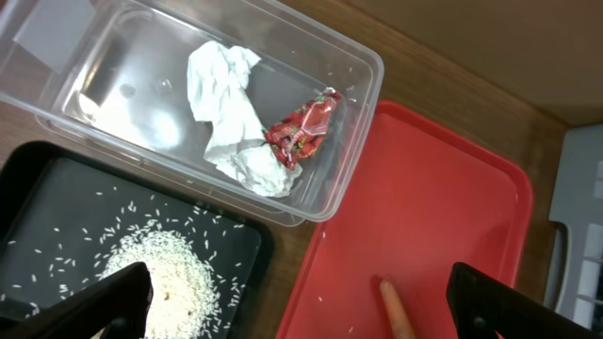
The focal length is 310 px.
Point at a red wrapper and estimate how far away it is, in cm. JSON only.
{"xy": [296, 135], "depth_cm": 36.2}
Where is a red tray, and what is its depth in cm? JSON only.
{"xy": [434, 212], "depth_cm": 42.4}
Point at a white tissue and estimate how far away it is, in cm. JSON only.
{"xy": [220, 65], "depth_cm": 34.0}
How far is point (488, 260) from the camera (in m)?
0.43
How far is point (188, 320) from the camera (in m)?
0.33
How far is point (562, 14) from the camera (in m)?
0.34
